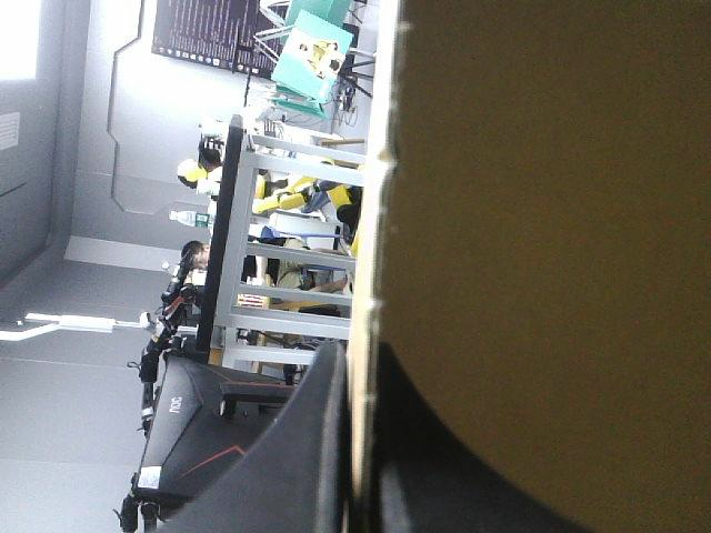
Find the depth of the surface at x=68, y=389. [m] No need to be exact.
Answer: Approximately 3.3 metres.
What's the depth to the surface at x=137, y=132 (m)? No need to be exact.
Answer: Around 4.8 metres.
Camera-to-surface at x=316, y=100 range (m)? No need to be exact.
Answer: Somewhere near 2.8 metres.
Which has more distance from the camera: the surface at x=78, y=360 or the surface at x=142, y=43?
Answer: The surface at x=142, y=43 is further away.
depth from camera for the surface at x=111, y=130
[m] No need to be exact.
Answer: Roughly 4.7 metres from the viewpoint.
